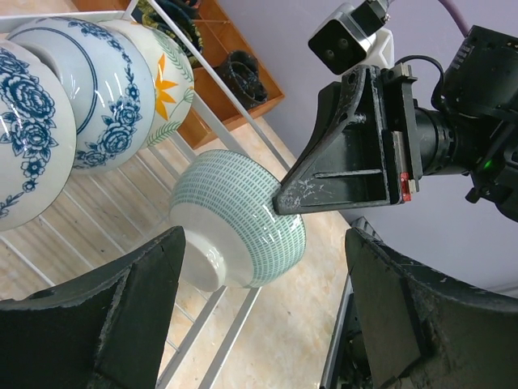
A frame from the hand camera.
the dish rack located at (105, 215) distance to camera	31.0 centimeters.
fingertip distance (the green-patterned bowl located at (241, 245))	5.3 centimeters.
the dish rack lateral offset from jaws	15.7 centimeters to the left.
